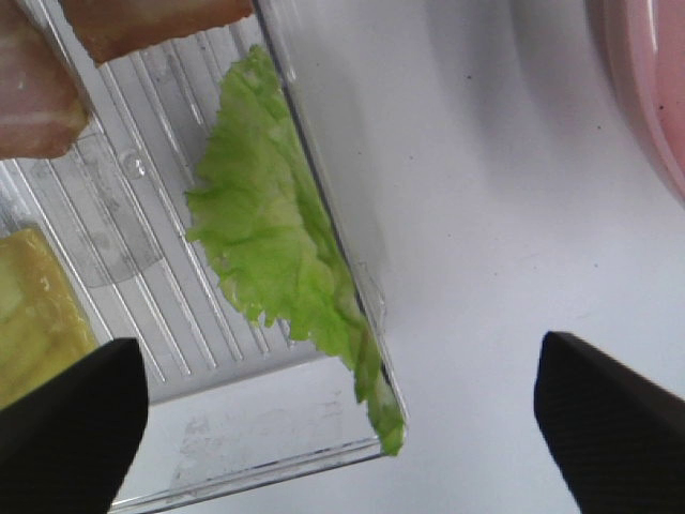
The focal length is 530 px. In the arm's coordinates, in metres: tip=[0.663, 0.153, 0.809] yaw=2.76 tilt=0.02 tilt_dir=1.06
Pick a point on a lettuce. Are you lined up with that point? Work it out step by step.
Lettuce: pixel (262, 227)
Spot straight below the gripper: (338, 240)
Error right in the image ≈ -0.025 m
Error up in the image ≈ 0.011 m
Image right, in the arm's axes = (cos(yaw), sin(yaw)) = (cos(2.76), sin(2.76)) = (-0.928, 0.372)
Image up, in the arm's axes = (-sin(yaw), cos(yaw)) = (-0.372, -0.928)
Move = error right × image right + error up × image up = -0.025 × (-0.928, 0.372) + 0.011 × (-0.372, -0.928) = (0.019, -0.020) m
Goal = tip + move = (0.663, 0.153) + (0.019, -0.020) = (0.682, 0.133) m
Length of the move = √(0.019² + (-0.020)²) = 0.028 m
Lined up (within 0.02 m)? 0.028 ≥ 0.02, so no
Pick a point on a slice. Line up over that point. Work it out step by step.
Slice: pixel (46, 334)
Spot straight below the gripper: (338, 240)
Error right in the image ≈ -0.104 m
Error up in the image ≈ -0.033 m
Image right, in the arm's axes = (cos(yaw), sin(yaw)) = (cos(2.76), sin(2.76)) = (-0.928, 0.372)
Image up, in the arm's axes = (-sin(yaw), cos(yaw)) = (-0.372, -0.928)
Move = error right × image right + error up × image up = -0.104 × (-0.928, 0.372) + (-0.033) × (-0.372, -0.928) = (0.109, -0.008) m
Goal = tip + move = (0.663, 0.153) + (0.109, -0.008) = (0.772, 0.145) m
Length of the move = √(0.109² + (-0.008)²) = 0.109 m
Lined up before the move (within 0.02 m)? 0.109 ≥ 0.02, so no
